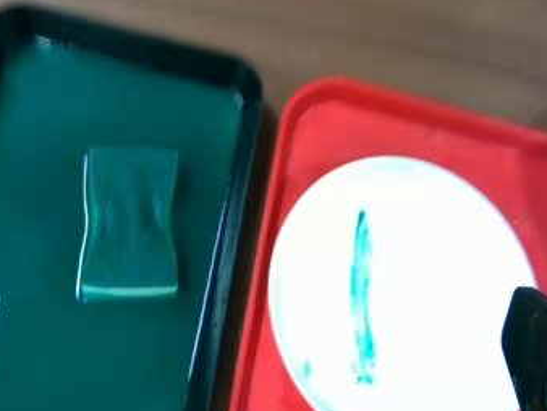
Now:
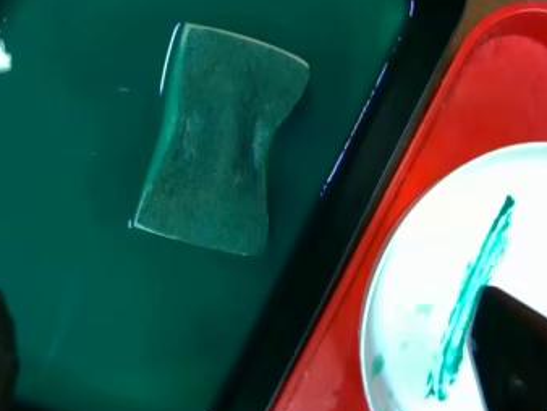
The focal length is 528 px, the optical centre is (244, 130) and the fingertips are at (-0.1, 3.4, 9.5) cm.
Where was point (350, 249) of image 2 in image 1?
[242, 269]
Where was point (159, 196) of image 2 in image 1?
[94, 262]
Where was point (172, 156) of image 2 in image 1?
[99, 236]
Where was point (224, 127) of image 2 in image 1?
[129, 206]
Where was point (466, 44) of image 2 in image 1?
[285, 116]
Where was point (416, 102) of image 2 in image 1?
[253, 153]
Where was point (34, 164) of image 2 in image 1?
[4, 271]
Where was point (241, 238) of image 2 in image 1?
[159, 275]
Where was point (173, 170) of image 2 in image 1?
[102, 244]
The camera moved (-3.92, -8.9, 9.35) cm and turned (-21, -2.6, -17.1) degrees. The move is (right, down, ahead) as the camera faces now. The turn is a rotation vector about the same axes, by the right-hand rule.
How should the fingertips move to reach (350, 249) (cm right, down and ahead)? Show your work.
Same point in image 1: (242, 269)
Lens distortion: small
Without the rotation = (242, 269) rotated by (21, 2.6, 17.1) degrees = (254, 72)
Parallax in y = 72 - 249 = -177 px
Pixels from centre = 72 - 130 = -58 px
Depth = (focal length · move down - pixels from centre · move ahead) / parallax = (528 · (-8.9) - (-58) · 9.35) / (-177) = (-4699.2 - (-542.3)) / (-177) = -4156.9 / (-177) = 23.5 cm
Right of the camera = (x - centre x) · depth / focal length = (350 - 244) · 23.5 / 528 = 4.7 cm
Down from the camera = (y - centre y) · depth / focal length = (249 - 130) · 23.5 / 528 = 5.3 cm
From the fingertips = (right, down, depth) - fingertips = (4.7, 5.3, 23.5) - (-0.1, 3.4, 9.5) = (4.8, 1.9, 14.0) cm
Between the fingers? no
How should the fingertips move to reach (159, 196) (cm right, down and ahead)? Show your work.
Same point in image 1: (94, 262)
Lens distortion: small
Without the rotation = (94, 262) rotated by (21, 2.6, 17.1) degrees = (118, 23)
Parallax in y = 23 - 196 = -173 px
Pixels from centre = 23 - 130 = -107 px
Depth = (focal length · move down - pixels from centre · move ahead) / parallax = (528 · (-8.9) - (-107) · 9.35) / (-173) = (-4699.2 - (-1000.45)) / (-173) = -3698.75 / (-173) = 21.4 cm
Right of the camera = (x - centre x) · depth / focal length = (159 - 244) · 21.4 / 528 = -3.4 cm
Down from the camera = (y - centre y) · depth / focal length = (196 - 130) · 21.4 / 528 = 2.7 cm
From the fingertips = (right, down, depth) - fingertips = (-3.4, 2.7, 21.4) - (-0.1, 3.4, 9.5) = (-3.3, -0.7, 11.9) cm
Between the fingers? no
